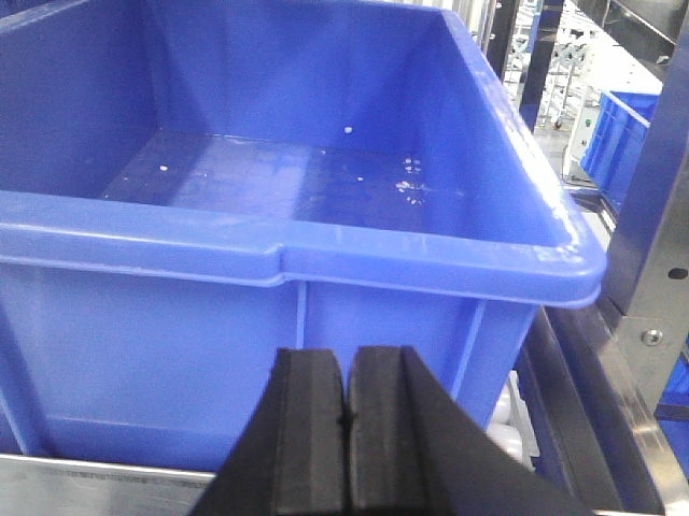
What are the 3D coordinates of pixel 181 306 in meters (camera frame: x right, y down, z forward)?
(-0.065, 0.027, 0.212)

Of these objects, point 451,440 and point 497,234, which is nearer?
point 451,440

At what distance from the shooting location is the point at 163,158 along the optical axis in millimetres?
575

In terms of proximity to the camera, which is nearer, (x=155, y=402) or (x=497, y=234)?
(x=155, y=402)

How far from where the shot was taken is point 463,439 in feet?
0.257

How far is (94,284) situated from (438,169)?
1.097 feet

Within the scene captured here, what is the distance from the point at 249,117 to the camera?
622mm

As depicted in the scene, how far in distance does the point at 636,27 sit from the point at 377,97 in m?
0.290

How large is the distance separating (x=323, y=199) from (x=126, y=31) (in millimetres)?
258

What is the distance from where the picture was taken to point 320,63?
587mm

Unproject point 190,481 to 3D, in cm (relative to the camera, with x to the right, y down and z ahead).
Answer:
(-7.6, 11.8, 26.1)

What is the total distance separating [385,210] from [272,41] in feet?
0.740

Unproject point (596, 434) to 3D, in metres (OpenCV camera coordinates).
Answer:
(0.155, 0.121, 0.332)

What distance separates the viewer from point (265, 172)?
0.568m

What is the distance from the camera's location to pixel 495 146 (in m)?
0.287

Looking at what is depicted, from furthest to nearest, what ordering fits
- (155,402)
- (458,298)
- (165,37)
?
1. (165,37)
2. (155,402)
3. (458,298)

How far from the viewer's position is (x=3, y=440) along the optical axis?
273mm

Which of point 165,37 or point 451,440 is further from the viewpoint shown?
point 165,37

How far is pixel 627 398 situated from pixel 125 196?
1.441ft

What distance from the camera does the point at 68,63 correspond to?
1.435 feet

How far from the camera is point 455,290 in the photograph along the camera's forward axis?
0.185 metres

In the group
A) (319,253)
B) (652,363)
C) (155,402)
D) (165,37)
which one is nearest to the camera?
(319,253)

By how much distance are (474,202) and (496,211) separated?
50 mm
